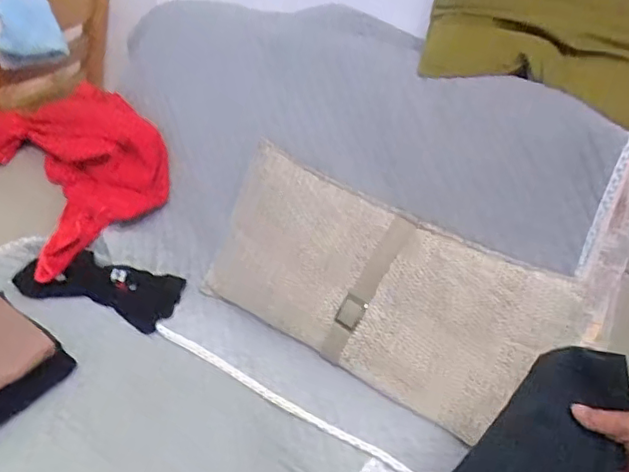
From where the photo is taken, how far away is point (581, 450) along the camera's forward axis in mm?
538

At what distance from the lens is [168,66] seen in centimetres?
125.9

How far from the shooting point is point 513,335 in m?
0.885

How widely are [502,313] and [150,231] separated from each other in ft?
2.270

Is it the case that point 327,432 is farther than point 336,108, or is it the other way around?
point 336,108

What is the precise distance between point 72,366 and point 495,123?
792 mm

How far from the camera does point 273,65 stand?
1.113m

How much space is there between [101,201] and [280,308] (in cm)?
44.3

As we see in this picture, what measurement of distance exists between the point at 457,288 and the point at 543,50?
1.509ft

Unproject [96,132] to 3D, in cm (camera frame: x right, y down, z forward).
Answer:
(-46.0, -21.8, 120.8)

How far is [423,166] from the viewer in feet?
3.548

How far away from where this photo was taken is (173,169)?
119.5 cm

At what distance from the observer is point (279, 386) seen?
92.2 centimetres

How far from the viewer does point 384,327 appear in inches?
37.01

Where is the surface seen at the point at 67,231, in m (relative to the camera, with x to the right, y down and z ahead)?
(-0.467, -0.008, 1.079)

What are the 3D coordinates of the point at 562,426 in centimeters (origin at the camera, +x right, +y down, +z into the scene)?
(23.6, 18.2, 56.4)

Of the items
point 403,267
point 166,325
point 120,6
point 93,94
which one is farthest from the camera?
point 120,6

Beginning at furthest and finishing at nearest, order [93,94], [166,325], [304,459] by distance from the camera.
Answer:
[93,94]
[166,325]
[304,459]

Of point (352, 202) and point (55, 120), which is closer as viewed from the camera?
point (352, 202)

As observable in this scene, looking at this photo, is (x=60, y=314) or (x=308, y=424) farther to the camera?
(x=60, y=314)

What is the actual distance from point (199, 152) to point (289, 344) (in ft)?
1.463

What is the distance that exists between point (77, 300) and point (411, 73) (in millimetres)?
728

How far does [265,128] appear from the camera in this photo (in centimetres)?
113.7
